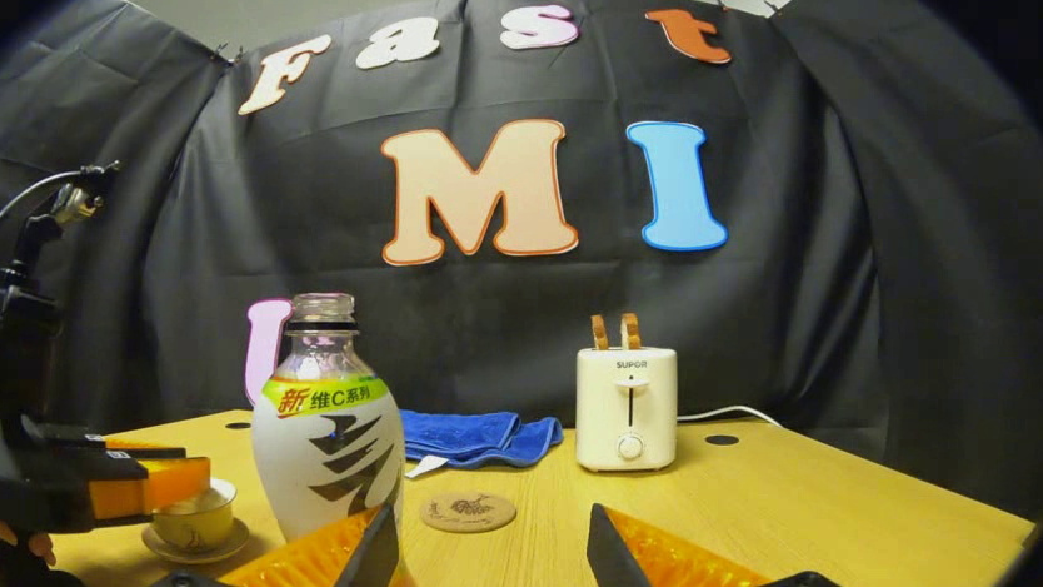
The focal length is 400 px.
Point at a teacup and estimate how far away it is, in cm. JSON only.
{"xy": [194, 520], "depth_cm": 18.5}
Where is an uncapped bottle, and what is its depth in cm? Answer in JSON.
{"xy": [327, 442], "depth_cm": 14.0}
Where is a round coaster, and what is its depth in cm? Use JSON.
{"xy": [468, 512], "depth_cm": 35.6}
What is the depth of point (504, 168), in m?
0.707
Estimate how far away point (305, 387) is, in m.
0.145
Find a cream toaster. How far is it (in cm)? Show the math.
Position in the image: (624, 408)
Edge pixels: (575, 392), (677, 392)
Span in pixels = 677 - 575 = 102 px
Actual span ~ 12.2 cm
Distance = focal length * actual span / span in pixels = 400 * 12.2 / 102 = 47.8 cm
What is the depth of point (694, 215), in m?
0.639
